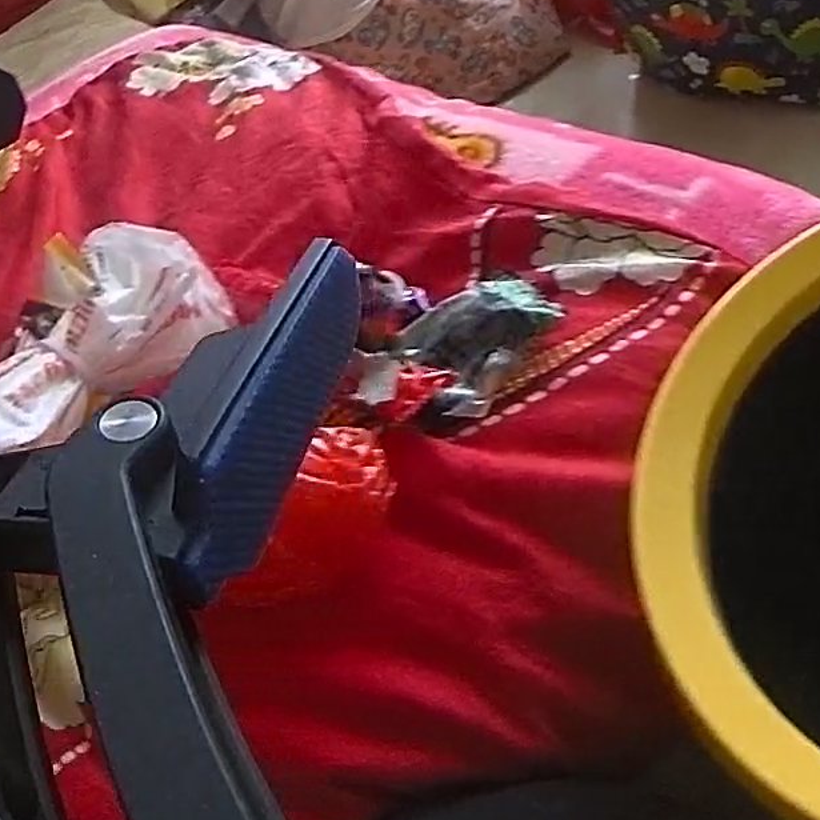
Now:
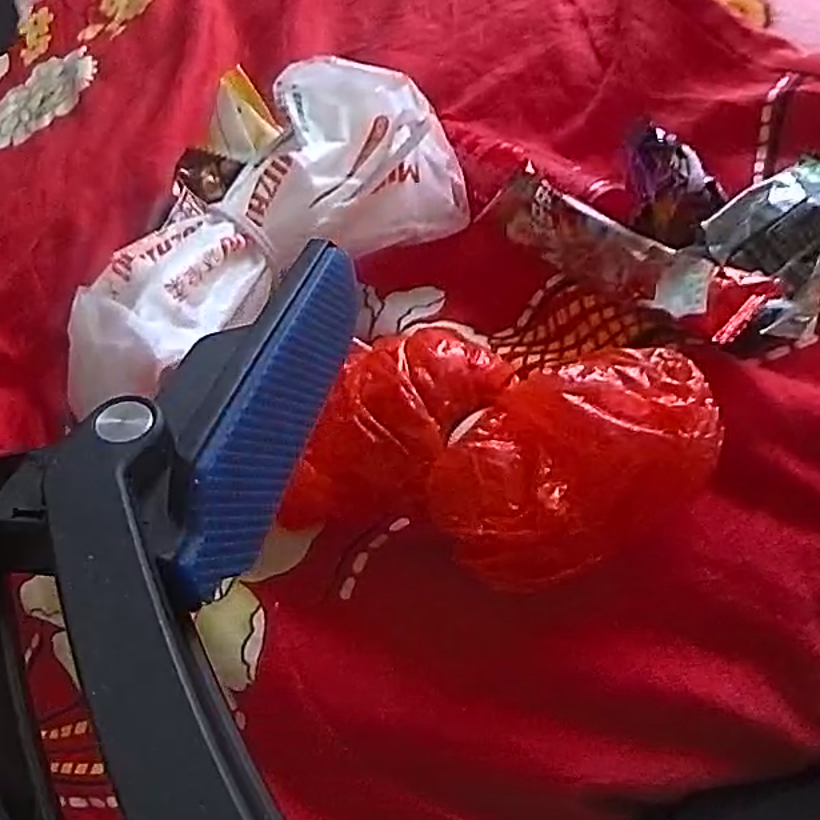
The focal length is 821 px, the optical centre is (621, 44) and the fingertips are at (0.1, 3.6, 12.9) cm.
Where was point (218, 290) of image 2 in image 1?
[45, 400]
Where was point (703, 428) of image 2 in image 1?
[369, 482]
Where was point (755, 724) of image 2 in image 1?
[468, 725]
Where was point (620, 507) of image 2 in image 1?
[314, 540]
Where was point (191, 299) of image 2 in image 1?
[25, 407]
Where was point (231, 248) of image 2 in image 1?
[53, 370]
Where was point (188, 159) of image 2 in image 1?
[27, 309]
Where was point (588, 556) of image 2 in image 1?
[302, 582]
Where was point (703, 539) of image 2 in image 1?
[400, 574]
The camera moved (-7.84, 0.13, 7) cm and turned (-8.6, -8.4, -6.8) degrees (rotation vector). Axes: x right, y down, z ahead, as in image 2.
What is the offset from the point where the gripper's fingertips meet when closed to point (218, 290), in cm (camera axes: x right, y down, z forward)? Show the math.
In image 1: (45, 400)
Lens distortion: too large to triangulate
Depth ≈ 21.0 cm
Right of the camera ≈ -11.7 cm
Down from the camera ≈ 7.1 cm
Offset = (right, down, depth) - fingertips = (-11.7, 7.1, 21.0) - (0.1, 3.6, 12.9) = (-11.8, 3.5, 8.1) cm
Between the fingers? no
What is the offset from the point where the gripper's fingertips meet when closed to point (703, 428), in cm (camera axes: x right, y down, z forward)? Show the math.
In image 1: (369, 482)
Lens distortion: too large to triangulate
Depth ≈ 18.2 cm
Right of the camera ≈ 2.0 cm
Down from the camera ≈ 9.3 cm
Offset = (right, down, depth) - fingertips = (2.0, 9.3, 18.2) - (0.1, 3.6, 12.9) = (1.9, 5.7, 5.3) cm
Between the fingers? no
